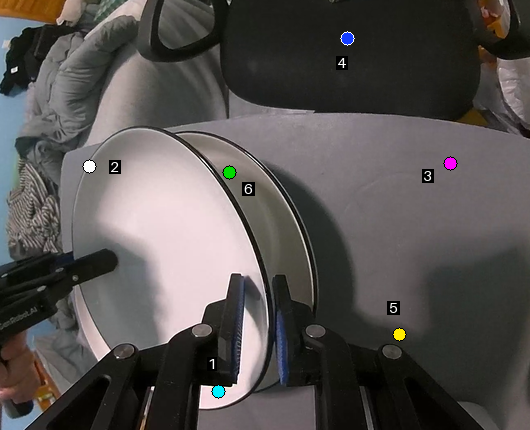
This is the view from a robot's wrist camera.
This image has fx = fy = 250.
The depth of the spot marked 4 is 0.292 meters.
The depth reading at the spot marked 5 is 0.111 meters.
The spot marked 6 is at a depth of 0.120 meters.
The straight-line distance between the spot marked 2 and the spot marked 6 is 0.095 meters.
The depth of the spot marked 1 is 0.107 meters.
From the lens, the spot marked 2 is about 0.130 meters away.
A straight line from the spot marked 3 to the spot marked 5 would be 0.092 meters long.
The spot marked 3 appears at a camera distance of 0.094 meters.
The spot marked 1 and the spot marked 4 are 0.426 meters apart.
